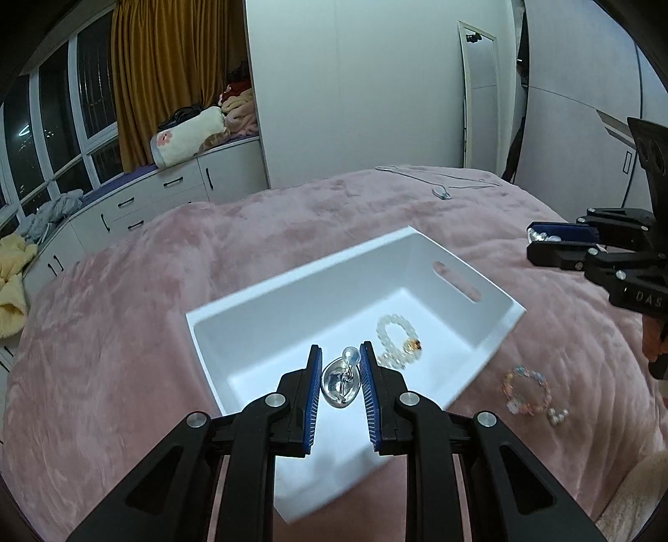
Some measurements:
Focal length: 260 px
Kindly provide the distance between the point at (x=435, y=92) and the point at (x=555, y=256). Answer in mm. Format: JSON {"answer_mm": 1471}
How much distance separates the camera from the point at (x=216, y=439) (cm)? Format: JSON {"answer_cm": 6.4}
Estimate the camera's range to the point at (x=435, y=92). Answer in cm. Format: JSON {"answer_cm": 104.1}
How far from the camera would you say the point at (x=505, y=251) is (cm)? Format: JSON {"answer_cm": 41.5}
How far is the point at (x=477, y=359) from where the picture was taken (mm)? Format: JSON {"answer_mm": 178}
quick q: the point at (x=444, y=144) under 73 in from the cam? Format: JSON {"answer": true}
